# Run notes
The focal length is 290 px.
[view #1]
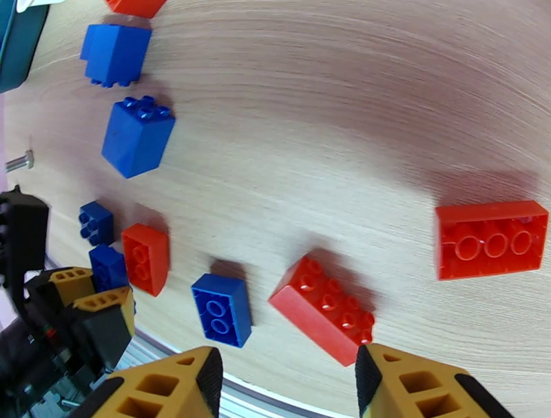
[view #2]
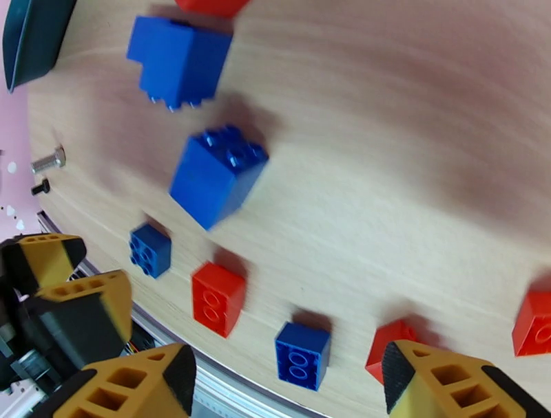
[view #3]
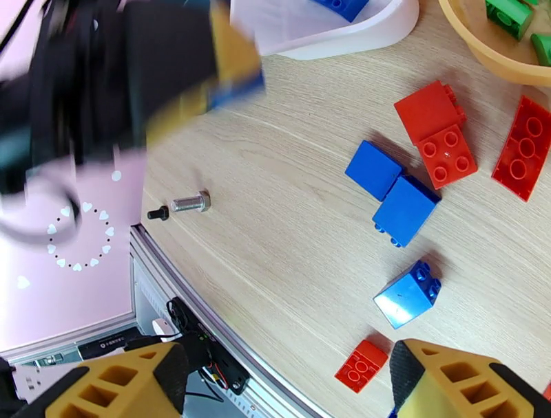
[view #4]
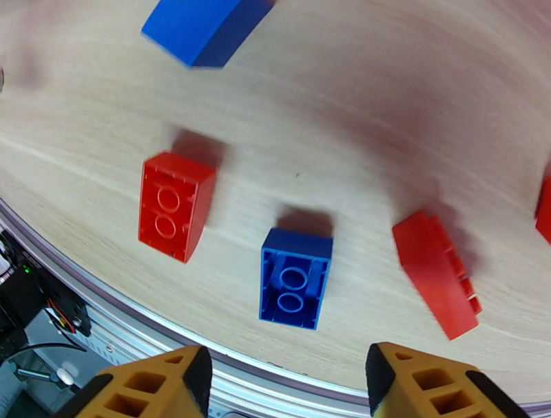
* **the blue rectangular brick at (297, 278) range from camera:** 0.139 meters
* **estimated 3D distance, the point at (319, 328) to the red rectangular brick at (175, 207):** 0.116 meters
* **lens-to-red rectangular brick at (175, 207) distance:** 0.131 meters
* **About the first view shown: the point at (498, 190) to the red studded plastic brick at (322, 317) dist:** 0.115 meters
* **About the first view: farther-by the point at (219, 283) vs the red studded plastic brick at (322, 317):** 0.040 meters
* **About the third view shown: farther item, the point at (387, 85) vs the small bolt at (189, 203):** The small bolt at (189, 203)
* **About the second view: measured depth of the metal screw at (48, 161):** 0.247 meters
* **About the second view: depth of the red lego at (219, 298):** 0.181 meters
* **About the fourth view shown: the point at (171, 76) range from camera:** 0.124 meters
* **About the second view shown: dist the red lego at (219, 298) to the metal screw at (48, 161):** 0.274 meters
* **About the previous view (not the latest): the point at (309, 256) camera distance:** 0.280 meters
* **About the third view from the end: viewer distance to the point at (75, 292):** 0.118 meters
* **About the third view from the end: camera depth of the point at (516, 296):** 0.113 meters
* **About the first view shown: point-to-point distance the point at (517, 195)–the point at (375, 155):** 0.085 meters
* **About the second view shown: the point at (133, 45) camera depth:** 0.139 meters
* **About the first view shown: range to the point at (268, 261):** 0.180 meters
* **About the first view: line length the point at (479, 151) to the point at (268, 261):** 0.138 meters
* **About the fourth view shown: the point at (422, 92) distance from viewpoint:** 0.106 meters
